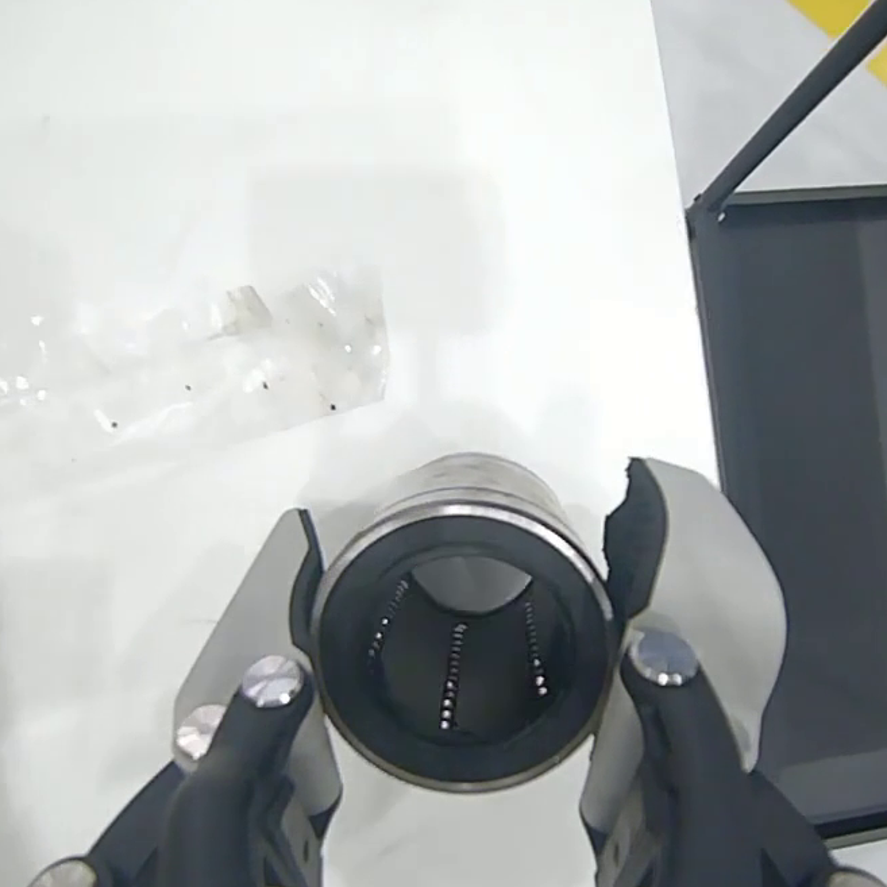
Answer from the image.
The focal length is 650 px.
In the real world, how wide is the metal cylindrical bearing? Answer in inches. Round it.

2 inches

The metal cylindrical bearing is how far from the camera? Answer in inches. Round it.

5 inches

